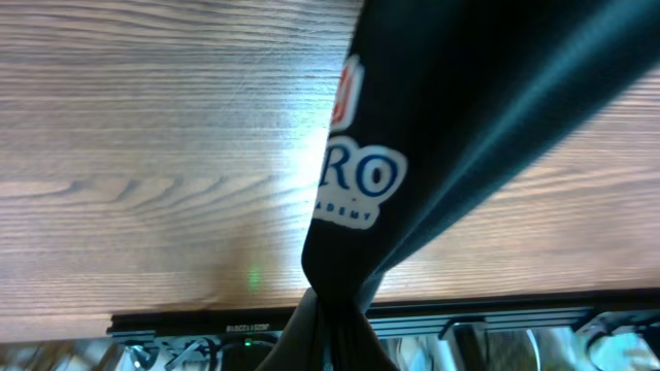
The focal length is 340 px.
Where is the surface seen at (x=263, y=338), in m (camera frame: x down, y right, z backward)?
(0.165, -0.074, -0.363)

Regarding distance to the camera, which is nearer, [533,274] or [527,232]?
[527,232]

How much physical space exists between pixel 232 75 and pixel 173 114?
0.045 meters

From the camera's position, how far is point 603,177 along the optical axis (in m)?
0.259

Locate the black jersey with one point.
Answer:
(454, 114)

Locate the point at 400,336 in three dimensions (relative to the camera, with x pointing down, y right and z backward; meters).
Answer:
(0.185, 0.085, -0.412)

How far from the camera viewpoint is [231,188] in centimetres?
24.1

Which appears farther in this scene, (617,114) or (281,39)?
(617,114)

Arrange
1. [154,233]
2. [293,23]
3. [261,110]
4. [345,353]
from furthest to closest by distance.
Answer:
[154,233]
[261,110]
[293,23]
[345,353]

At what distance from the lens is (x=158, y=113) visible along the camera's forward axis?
0.194m

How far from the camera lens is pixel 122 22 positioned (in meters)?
0.158

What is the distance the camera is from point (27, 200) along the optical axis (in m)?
0.235

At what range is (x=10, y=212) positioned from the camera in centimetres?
24.3

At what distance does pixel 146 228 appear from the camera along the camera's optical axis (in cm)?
26.6

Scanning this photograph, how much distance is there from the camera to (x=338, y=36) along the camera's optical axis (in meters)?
0.170

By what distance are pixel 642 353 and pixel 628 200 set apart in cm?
23.1

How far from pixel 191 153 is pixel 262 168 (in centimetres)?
4.6

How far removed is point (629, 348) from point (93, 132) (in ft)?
1.900
